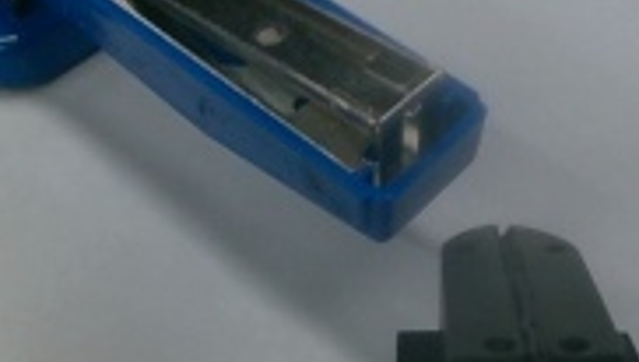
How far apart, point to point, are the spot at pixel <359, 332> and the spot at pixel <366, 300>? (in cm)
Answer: 0.6 centimetres
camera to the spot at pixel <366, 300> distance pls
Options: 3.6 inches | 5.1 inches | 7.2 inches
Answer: 5.1 inches
